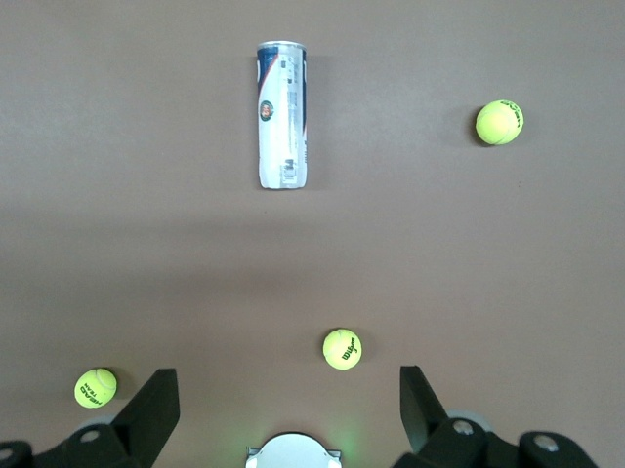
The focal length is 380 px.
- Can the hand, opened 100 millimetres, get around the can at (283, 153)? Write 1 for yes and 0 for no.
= 1
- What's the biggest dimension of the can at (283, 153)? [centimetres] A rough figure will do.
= 21
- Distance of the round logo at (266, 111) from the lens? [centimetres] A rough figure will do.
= 56
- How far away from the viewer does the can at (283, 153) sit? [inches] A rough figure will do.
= 22
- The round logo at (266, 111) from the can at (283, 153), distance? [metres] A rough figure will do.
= 0.07
